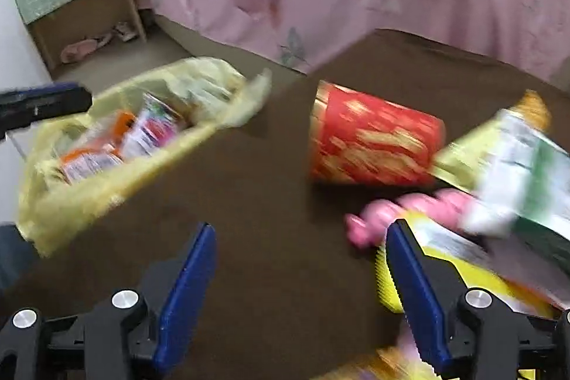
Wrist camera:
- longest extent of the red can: 8.4 cm
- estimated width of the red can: 5.9 cm
